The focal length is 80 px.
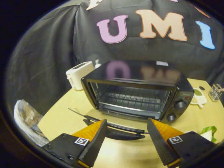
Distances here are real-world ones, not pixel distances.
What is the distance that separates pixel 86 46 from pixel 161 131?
0.897m

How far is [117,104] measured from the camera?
0.327 m

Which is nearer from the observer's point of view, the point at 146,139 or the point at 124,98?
the point at 146,139

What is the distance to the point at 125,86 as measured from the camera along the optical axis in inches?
7.87

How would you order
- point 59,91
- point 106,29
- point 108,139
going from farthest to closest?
point 59,91 > point 106,29 > point 108,139

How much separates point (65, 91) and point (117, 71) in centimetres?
77.2

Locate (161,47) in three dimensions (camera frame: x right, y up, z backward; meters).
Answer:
(0.341, 0.323, -0.469)

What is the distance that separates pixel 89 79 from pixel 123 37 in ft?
1.755

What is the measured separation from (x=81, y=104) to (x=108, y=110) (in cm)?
21.5

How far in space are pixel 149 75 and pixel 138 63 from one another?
4.61 inches

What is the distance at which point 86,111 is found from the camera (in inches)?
15.82

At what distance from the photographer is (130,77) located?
0.213 meters

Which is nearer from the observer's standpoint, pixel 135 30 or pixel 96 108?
pixel 96 108

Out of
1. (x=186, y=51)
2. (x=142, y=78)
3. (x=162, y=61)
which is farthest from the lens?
(x=186, y=51)

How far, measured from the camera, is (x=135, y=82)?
18.5 centimetres

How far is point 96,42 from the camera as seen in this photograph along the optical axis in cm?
68.4

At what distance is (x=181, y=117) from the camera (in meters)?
0.228

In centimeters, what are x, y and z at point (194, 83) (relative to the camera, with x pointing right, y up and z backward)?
(59.3, 1.6, -37.7)

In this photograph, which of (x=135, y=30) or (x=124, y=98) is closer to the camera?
(x=124, y=98)

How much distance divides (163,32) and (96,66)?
543 mm

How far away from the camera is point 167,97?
181 millimetres

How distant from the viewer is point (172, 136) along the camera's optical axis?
0.058 metres

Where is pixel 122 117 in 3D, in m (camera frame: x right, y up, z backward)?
(0.038, -0.163, -0.321)
